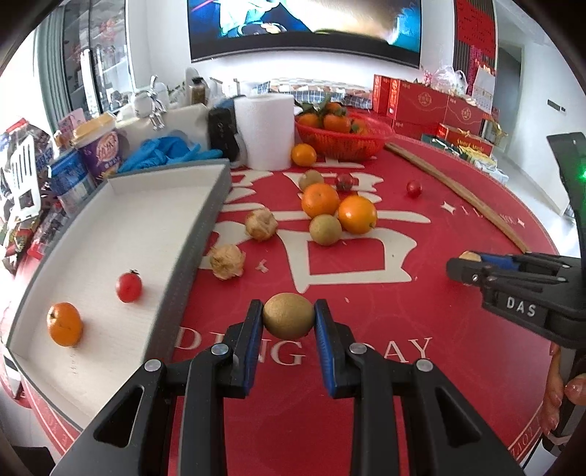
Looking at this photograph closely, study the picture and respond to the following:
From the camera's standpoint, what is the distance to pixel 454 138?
105.4cm

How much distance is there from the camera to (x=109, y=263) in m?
0.178

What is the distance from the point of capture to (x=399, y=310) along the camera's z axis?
0.147 meters

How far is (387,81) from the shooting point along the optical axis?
1068mm

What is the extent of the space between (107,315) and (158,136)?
0.262 meters

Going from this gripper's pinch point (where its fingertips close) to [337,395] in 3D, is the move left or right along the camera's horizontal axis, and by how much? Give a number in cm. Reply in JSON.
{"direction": "right", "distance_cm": 1.7}

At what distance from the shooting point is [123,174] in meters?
0.248

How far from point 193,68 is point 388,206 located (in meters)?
0.332

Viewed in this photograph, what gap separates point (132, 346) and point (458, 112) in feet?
6.195

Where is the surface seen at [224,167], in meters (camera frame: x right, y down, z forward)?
(-0.069, -0.091, 0.229)

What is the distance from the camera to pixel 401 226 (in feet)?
0.690

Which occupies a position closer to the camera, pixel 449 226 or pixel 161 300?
pixel 161 300

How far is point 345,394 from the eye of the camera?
0.212ft

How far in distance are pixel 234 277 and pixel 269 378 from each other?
8.2 cm

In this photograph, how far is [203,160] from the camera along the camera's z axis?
0.793ft

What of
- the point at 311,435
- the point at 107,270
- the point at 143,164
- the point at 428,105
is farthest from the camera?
the point at 428,105

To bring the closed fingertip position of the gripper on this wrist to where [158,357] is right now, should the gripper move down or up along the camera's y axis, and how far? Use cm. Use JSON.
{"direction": "down", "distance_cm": 2.8}

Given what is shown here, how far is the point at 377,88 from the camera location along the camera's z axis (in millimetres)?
1155

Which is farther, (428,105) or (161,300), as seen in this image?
(428,105)

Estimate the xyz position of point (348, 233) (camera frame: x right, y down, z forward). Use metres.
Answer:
(0.057, -0.016, 0.204)

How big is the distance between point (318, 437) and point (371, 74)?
6.894 ft

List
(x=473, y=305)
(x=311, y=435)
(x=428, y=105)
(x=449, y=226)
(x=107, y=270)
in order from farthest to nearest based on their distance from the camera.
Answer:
(x=428, y=105) → (x=449, y=226) → (x=107, y=270) → (x=473, y=305) → (x=311, y=435)

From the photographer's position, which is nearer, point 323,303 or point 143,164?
point 323,303

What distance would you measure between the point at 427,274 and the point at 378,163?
214 millimetres

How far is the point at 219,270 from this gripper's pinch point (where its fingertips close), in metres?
0.060

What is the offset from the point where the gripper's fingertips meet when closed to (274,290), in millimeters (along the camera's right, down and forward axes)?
(-9, -5, 32)

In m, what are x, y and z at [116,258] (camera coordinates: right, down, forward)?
(-0.177, 0.008, 0.184)
